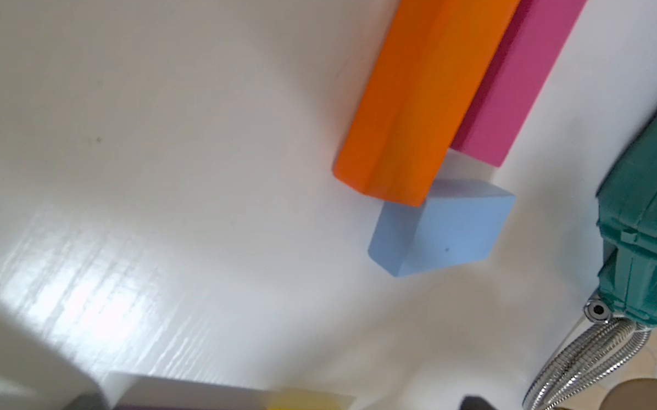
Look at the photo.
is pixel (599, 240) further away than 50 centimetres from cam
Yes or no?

No

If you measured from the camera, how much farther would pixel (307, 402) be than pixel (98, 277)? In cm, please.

8.1 centimetres

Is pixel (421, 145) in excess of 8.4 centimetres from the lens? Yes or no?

Yes

